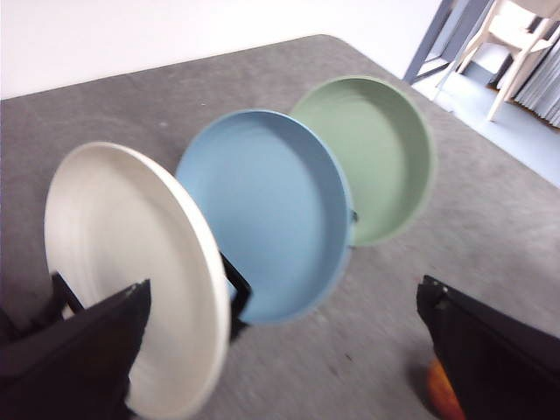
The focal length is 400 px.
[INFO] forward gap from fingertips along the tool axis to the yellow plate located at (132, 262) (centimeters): 19
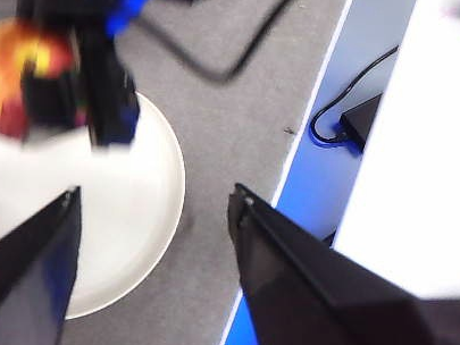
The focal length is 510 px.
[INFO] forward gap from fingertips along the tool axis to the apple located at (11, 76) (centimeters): 11
